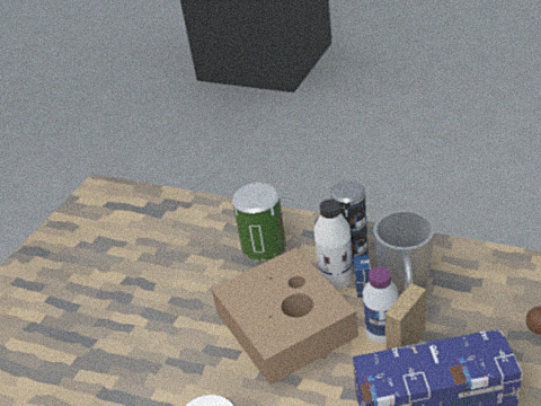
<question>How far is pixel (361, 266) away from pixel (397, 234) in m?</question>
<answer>0.089 m.</answer>
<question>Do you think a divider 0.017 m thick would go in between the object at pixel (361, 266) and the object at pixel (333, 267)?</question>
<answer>No.</answer>
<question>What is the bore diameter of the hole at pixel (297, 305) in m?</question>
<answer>0.047 m.</answer>
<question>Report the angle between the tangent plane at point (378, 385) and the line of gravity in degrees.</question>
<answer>90 deg.</answer>
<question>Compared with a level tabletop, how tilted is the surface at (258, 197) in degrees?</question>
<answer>0 deg.</answer>
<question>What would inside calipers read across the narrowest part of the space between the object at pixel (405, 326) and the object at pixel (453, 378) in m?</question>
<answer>0.035 m.</answer>
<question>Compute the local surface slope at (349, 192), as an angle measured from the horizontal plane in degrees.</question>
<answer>1 deg.</answer>
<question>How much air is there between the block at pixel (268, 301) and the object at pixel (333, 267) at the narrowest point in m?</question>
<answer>0.014 m.</answer>
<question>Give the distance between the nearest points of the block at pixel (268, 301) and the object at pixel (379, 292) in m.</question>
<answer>0.012 m.</answer>
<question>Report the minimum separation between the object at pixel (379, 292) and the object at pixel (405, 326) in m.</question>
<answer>0.005 m.</answer>
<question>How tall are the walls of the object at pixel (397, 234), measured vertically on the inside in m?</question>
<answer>0.097 m.</answer>
